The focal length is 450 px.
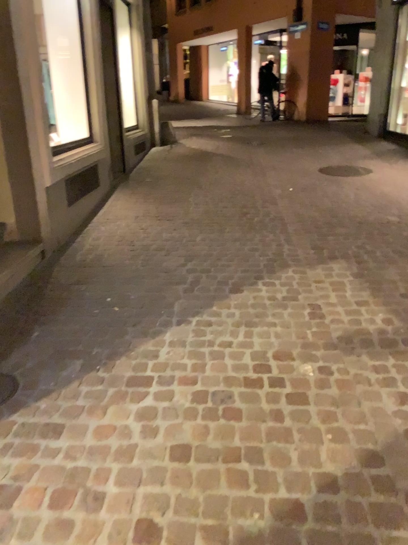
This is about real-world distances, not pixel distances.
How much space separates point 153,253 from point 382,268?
5.75ft

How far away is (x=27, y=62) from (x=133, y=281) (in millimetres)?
1727

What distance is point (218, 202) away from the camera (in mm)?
4977

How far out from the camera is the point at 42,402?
6.59ft

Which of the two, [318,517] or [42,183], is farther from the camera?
[42,183]

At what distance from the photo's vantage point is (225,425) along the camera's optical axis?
73.0 inches

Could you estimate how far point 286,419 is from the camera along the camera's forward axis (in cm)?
188

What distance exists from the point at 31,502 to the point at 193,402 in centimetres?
74

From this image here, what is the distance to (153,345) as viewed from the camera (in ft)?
7.95

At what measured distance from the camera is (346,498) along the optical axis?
5.02 ft

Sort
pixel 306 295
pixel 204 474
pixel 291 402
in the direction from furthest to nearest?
1. pixel 306 295
2. pixel 291 402
3. pixel 204 474

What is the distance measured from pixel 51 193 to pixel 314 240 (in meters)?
2.21

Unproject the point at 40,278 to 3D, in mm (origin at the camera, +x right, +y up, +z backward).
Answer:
(-1152, -87, -3170)

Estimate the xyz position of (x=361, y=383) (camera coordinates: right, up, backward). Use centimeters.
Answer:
(74, -54, -209)

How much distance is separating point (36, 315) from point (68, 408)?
913 mm

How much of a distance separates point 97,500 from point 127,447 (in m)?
0.25

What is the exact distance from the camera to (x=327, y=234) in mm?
3980

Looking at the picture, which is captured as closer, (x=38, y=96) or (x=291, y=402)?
(x=291, y=402)

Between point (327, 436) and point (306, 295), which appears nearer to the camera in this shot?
point (327, 436)

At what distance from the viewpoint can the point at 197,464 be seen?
5.49ft

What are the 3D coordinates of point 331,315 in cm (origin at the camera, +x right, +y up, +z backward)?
(77, -29, -268)

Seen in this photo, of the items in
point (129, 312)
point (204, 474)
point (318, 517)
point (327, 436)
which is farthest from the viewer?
point (129, 312)

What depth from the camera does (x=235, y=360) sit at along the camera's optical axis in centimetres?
229
